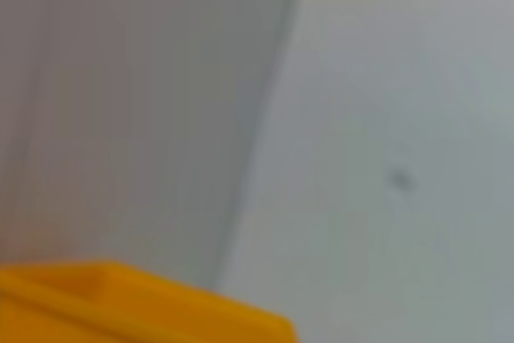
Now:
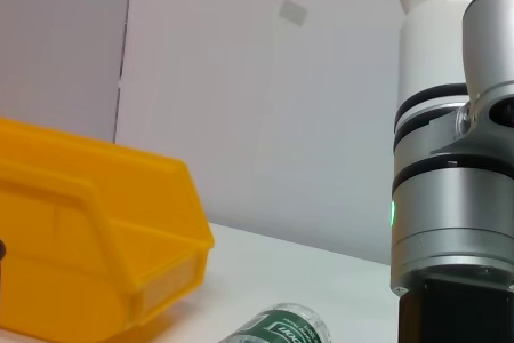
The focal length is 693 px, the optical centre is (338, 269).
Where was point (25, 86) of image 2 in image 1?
[148, 231]
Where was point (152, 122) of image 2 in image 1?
[255, 265]
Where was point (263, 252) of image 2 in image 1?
out of view
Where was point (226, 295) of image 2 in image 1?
out of view
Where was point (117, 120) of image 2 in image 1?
[223, 261]
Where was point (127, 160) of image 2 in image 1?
[236, 313]
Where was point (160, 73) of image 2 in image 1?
[268, 221]
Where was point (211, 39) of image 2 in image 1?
[319, 193]
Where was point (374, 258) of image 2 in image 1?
out of view
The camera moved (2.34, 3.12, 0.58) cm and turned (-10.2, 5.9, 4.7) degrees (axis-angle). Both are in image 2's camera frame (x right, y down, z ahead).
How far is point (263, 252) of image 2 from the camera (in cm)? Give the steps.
In image 1: out of view, so can't triangulate
Estimated depth: about 78.5 cm
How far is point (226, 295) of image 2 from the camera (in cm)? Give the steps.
In image 1: out of view, so can't triangulate
Estimated depth: about 63.1 cm
